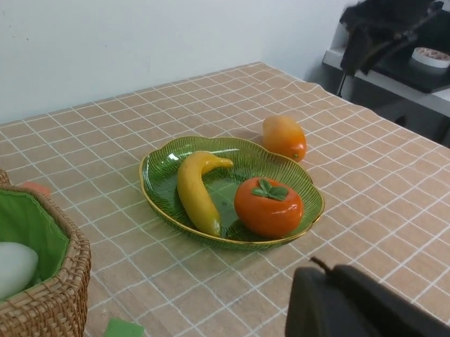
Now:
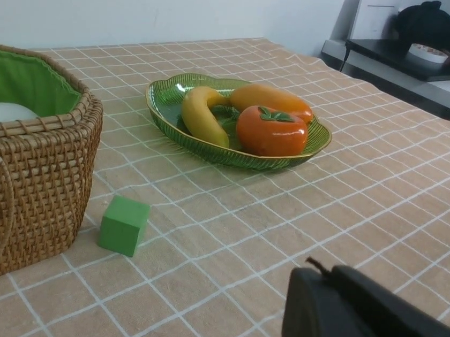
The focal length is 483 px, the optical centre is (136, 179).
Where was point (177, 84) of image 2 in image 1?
[170, 154]
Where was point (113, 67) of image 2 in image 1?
[110, 127]
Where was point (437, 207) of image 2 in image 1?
[433, 270]
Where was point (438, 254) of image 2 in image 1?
hidden
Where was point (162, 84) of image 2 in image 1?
[155, 156]
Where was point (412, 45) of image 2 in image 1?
[415, 50]
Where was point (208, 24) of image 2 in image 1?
[203, 63]
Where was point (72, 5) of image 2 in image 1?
[65, 72]
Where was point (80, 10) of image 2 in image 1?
[73, 75]
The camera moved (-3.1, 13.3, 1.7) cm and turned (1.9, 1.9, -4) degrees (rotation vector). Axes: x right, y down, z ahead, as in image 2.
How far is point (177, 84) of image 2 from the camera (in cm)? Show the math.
Same point in image 1: (170, 154)
Lens distortion: small
With the camera's turn undone = (170, 154) rotated by (-1.9, -1.9, 4) degrees = (155, 172)
Shift in y = 172 - 84 = 88 px
Pixels from centre = 172 - 179 = -7 px
Depth = (focal length · move down - pixels from centre · move ahead) / shift = (483 · 13.3 - (-7) · 1.7) / 88 = (6423.9 - (-11.9)) / 88 = 6435.8 / 88 = 73.1 cm
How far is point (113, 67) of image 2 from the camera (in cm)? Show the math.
Same point in image 1: (110, 127)
Lens distortion: small
With the camera's turn undone = (110, 127) rotated by (-1.9, -1.9, 4) degrees = (97, 141)
Shift in y = 141 - 67 = 74 px
Pixels from centre = 141 - 179 = -38 px
Depth = (focal length · move down - pixels from centre · move ahead) / shift = (483 · 13.3 - (-38) · 1.7) / 74 = (6423.9 - (-64.6)) / 74 = 6488.5 / 74 = 87.7 cm
